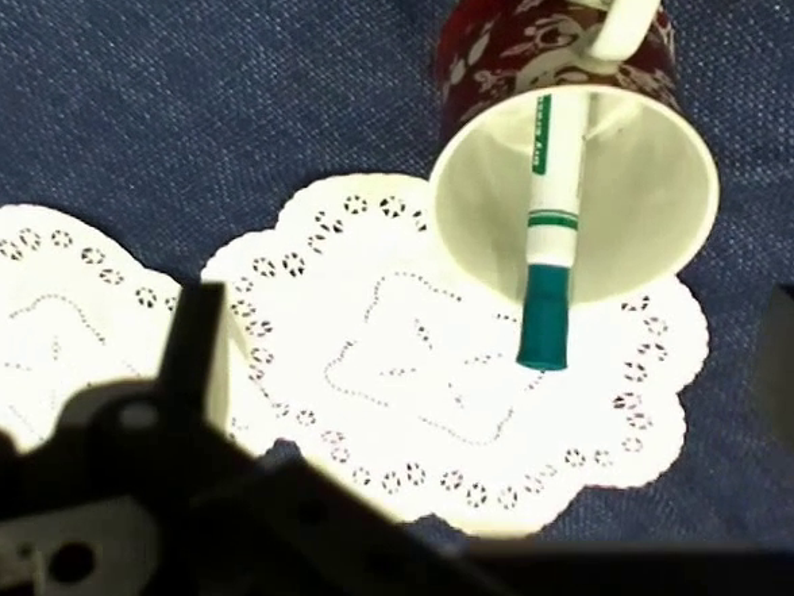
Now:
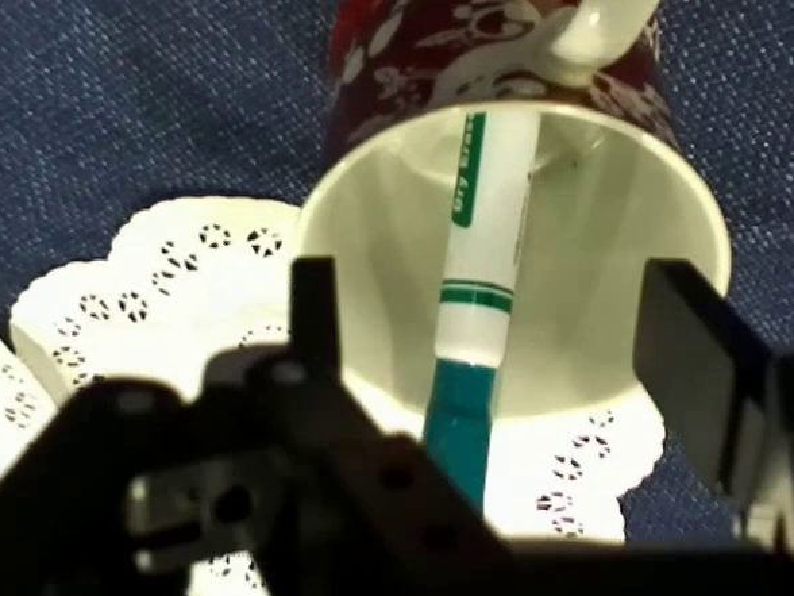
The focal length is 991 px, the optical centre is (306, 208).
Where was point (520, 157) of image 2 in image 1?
[576, 123]
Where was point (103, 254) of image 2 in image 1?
[271, 225]
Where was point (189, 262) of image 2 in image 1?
[336, 226]
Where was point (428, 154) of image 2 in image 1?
[513, 129]
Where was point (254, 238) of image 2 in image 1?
[385, 204]
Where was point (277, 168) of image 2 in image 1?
[400, 150]
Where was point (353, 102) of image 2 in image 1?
[460, 96]
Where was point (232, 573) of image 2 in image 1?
[373, 479]
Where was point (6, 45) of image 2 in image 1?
[202, 76]
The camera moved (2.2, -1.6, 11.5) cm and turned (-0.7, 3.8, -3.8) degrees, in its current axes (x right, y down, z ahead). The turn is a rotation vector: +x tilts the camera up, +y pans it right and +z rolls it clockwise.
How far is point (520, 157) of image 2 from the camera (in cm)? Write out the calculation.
Same point in image 1: (576, 123)
Lens distortion: small
Corrected for the turn = (576, 123) rotated by (0.7, -3.8, 3.8) degrees = (512, 128)
Disparity in y = 128 - 157 = -29 px
Pixels from centre = 128 - 208 = -80 px
Depth = (focal length * move down - pixels from centre * move ahead) / disparity = (991 * (-1.6) - (-80) * 11.5) / (-29) = (-1585.6 - (-920)) / (-29) = -665.6 / (-29) = 23.0 cm
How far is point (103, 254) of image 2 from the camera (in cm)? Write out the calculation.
Same point in image 1: (271, 225)
Lens distortion: small
Corrected for the turn = (271, 225) rotated by (0.7, -3.8, 3.8) degrees = (204, 208)
Disparity in x = 204 - 103 = 101 px
Pixels from centre = 204 - 306 = -102 px
Depth = (focal length * move right - pixels from centre * move ahead) / disparity = (991 * 2.2 - (-102) * 11.5) / 101 = (2180.2 - (-1173)) / 101 = 3353.2 / 101 = 33.2 cm
